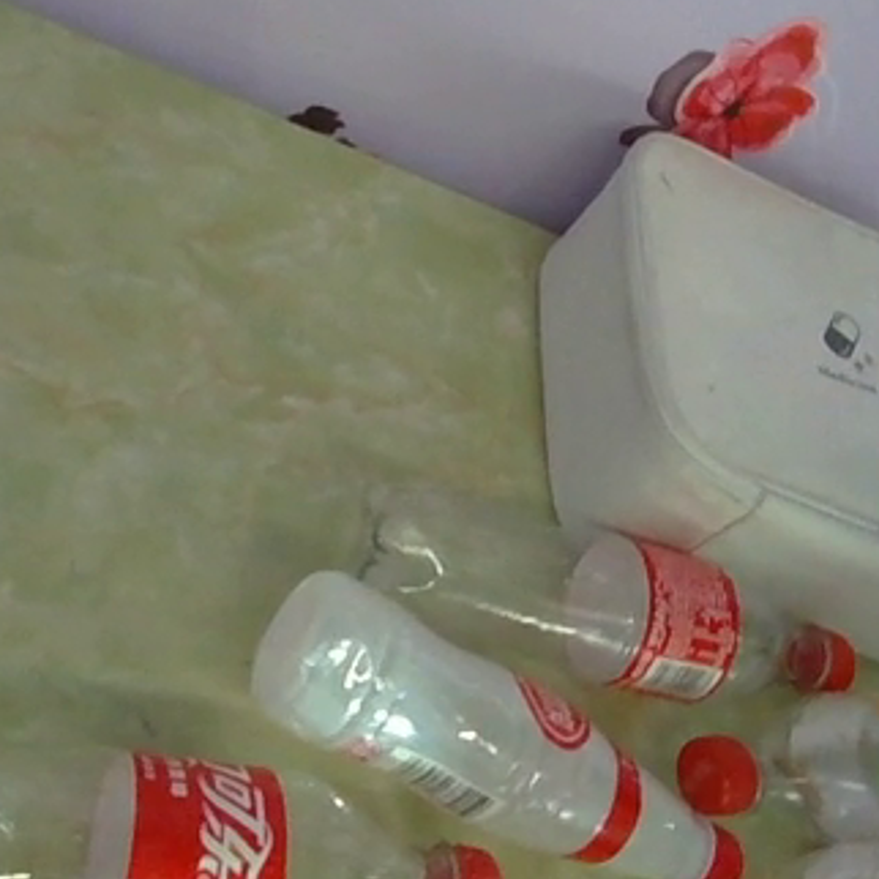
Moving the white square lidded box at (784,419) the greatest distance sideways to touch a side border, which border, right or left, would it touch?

Left

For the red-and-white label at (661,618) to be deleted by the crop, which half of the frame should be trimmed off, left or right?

Right

